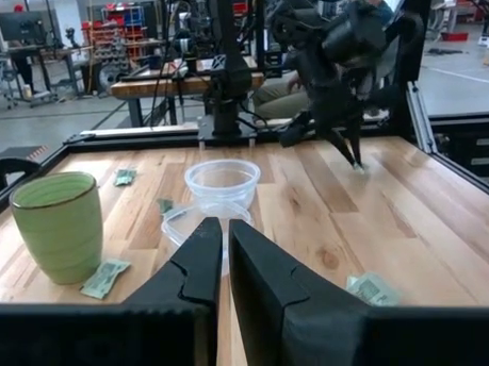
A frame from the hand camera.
Query: Let me know the depth of the green cup.
Result: It's about 342 mm away.
Query: Is it a move to the right to line the TCP up with the green cup? Reply YES or NO.
Result: NO
